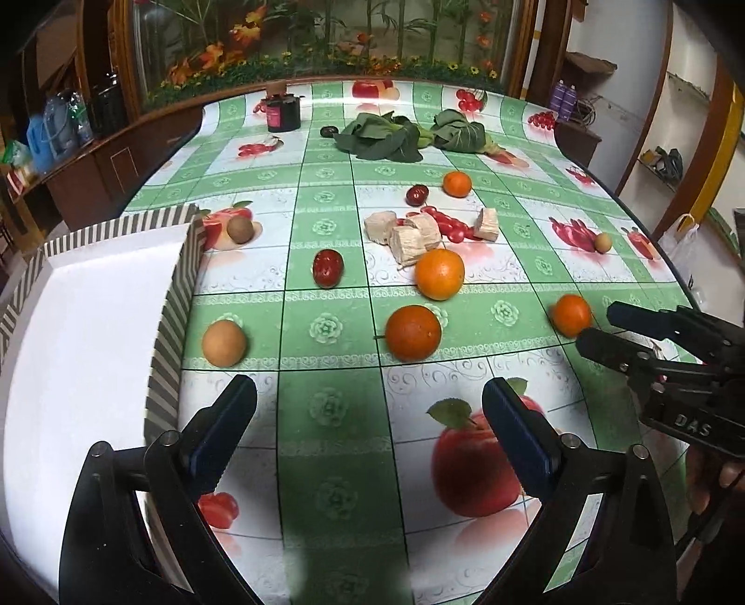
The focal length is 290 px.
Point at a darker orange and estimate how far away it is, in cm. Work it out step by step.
Position in the image: (413, 333)
Edges: (384, 333), (442, 333)
Apparent size = 442 - 384 = 58 px
Actual size ~ 3.1 cm
Depth = focal length * actual size / apparent size = 290 * 3.1 / 58 = 15.5 cm
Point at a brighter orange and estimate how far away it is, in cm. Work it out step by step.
Position in the image: (439, 273)
Edges: (439, 248), (439, 301)
Apparent size = 301 - 248 = 53 px
Actual size ~ 3.5 cm
Depth = focal length * actual size / apparent size = 290 * 3.5 / 53 = 19.2 cm
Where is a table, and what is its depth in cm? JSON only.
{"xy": [326, 512], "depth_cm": 10.8}
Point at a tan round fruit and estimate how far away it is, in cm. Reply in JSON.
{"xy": [224, 343], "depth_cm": 14.1}
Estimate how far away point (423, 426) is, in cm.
13.8
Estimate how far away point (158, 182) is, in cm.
29.2
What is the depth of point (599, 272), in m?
0.232
